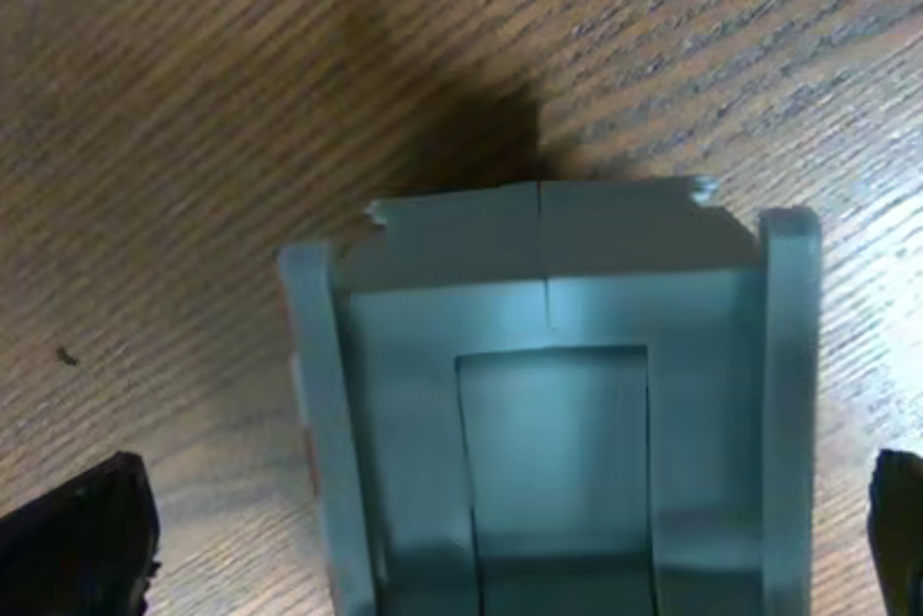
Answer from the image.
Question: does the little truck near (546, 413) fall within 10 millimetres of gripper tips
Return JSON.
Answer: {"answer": false}

